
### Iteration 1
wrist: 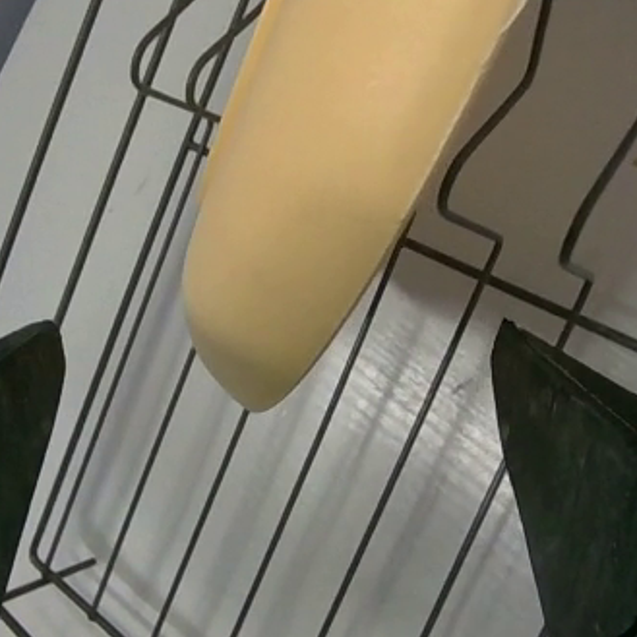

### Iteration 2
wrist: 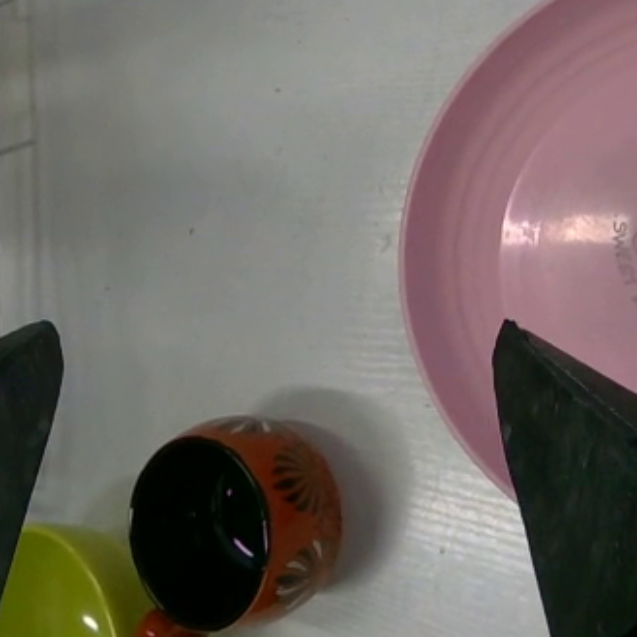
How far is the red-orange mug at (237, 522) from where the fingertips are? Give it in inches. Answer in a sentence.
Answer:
From the fingertips, the distance to the red-orange mug at (237, 522) comes to 8.4 in.
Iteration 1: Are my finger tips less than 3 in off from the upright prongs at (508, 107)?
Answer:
No.
